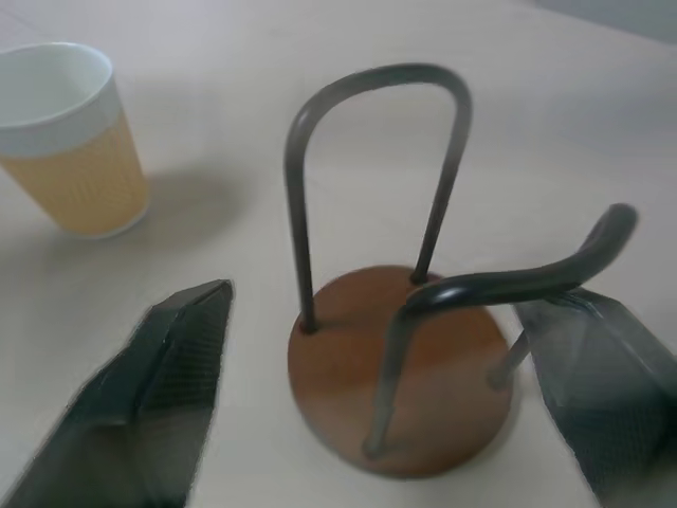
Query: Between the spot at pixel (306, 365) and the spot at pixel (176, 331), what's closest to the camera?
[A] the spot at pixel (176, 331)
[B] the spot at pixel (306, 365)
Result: A
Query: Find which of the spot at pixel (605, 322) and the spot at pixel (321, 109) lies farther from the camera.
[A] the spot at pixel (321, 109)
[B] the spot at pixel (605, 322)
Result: A
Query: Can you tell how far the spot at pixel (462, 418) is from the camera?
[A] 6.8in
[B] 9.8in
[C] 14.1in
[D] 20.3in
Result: A
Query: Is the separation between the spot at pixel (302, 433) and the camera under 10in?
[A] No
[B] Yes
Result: B
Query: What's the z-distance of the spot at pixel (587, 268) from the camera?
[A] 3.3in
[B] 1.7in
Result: A
